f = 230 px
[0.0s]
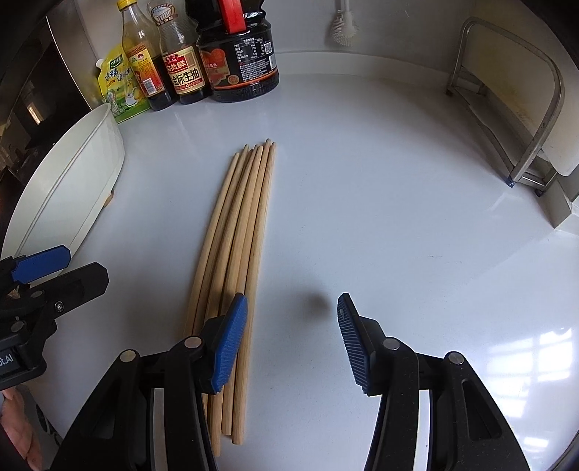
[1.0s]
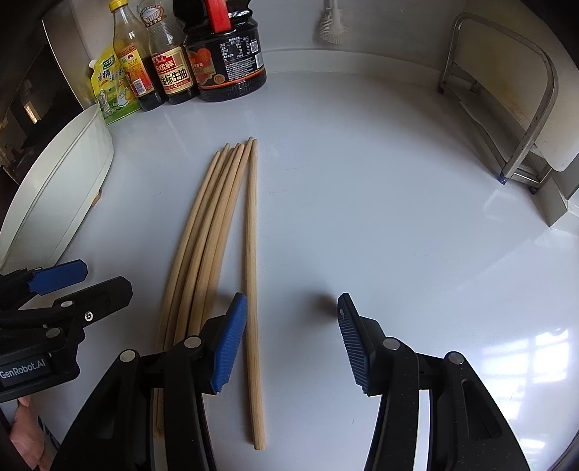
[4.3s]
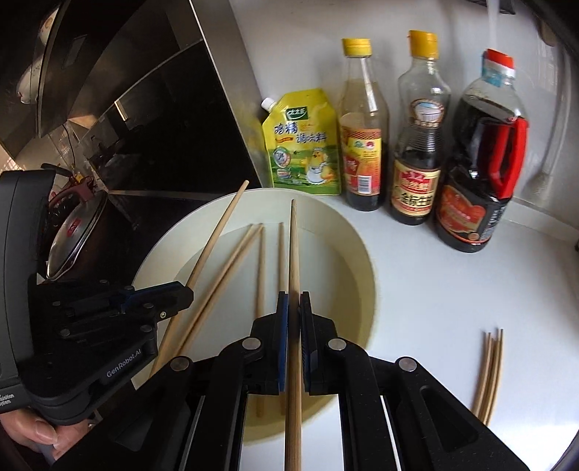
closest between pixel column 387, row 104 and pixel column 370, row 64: Pixel column 370, row 64.
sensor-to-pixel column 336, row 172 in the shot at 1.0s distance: 173 millimetres.
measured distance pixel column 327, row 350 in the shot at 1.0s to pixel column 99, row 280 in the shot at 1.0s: 196 millimetres.
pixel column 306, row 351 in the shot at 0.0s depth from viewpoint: 117 millimetres.
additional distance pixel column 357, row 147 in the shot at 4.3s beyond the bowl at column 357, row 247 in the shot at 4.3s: 34 millimetres.
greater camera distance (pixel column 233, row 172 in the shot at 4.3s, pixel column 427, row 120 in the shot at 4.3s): Pixel column 233, row 172 in the shot at 4.3s.
